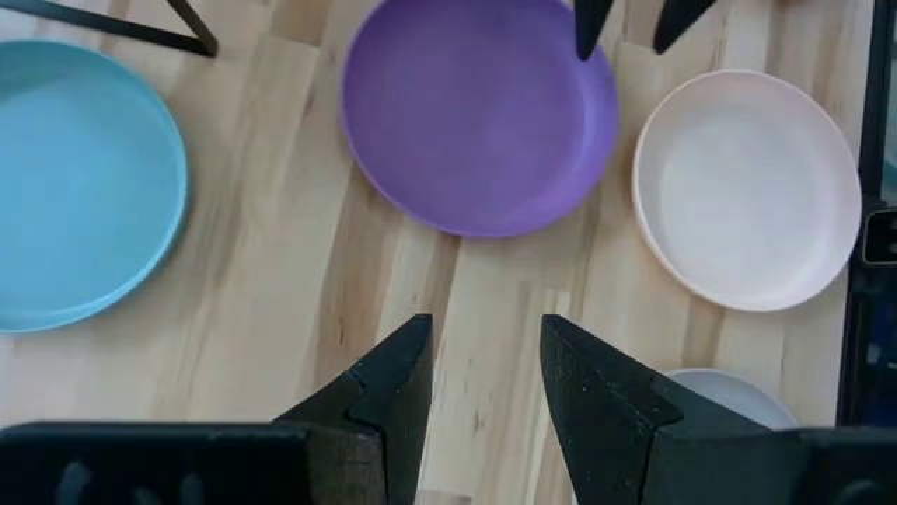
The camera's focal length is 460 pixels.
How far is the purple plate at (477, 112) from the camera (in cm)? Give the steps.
Physical span ≈ 19.6 cm
Edges: (344, 118), (617, 118)
Span in the image = 617 − 344 = 273 px
Depth = focal length × physical span / span in the image = 460 × 19.6 / 273 = 33.0 cm
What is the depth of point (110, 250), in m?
0.30
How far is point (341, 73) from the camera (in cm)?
30.4
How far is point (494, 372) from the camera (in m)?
0.32
